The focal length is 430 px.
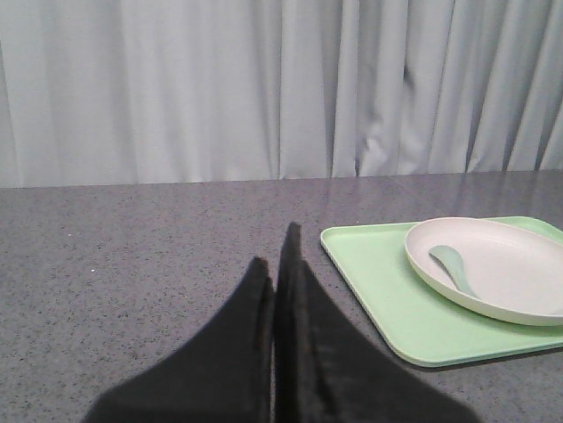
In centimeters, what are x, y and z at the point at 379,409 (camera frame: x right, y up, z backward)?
(1.3, -2.6, -5.9)

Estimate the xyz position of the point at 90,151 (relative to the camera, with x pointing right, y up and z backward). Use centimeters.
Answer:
(-32.3, 10.1, -74.0)

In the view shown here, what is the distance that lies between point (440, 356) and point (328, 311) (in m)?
0.38

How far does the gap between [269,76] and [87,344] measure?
1.720ft

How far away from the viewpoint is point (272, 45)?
73.9 centimetres

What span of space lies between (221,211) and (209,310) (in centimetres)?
25.0

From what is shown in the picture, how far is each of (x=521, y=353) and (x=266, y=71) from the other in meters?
0.56

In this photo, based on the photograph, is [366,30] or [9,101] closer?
[9,101]

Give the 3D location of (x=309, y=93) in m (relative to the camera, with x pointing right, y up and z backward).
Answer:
(0.050, 0.213, -0.778)

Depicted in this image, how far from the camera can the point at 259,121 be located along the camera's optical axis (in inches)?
31.07

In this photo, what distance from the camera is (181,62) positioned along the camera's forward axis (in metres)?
0.72

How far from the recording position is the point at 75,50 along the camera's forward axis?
0.67m

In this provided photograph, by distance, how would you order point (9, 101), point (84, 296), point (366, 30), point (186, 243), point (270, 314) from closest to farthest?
point (270, 314) → point (84, 296) → point (186, 243) → point (9, 101) → point (366, 30)

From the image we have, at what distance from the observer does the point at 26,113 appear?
0.69 m

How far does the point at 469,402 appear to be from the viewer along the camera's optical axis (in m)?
0.38

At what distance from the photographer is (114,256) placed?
0.56 metres

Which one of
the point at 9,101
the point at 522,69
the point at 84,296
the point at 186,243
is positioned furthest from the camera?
the point at 522,69

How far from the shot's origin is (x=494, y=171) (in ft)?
3.16

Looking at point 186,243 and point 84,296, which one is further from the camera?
point 186,243

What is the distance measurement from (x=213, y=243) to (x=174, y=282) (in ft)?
0.34

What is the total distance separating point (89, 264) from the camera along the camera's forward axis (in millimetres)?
537

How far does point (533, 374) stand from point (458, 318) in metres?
0.09

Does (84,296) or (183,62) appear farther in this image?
(183,62)
